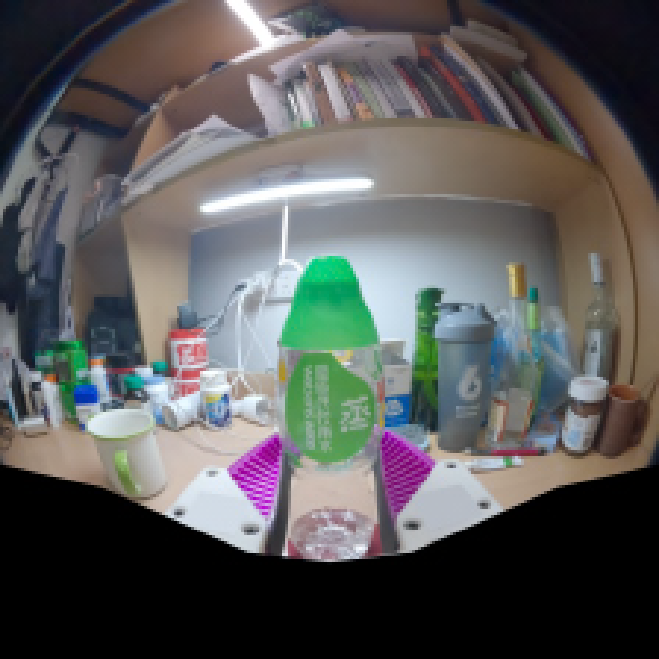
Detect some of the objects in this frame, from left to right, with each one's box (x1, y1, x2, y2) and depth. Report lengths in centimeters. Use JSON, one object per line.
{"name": "red and white can", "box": [171, 330, 209, 377], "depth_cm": 52.2}
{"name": "white tube light", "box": [200, 177, 374, 215], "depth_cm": 35.4}
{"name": "green glass bottle", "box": [409, 288, 444, 432], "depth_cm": 42.6}
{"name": "gray shaker bottle", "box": [435, 303, 494, 450], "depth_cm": 30.2}

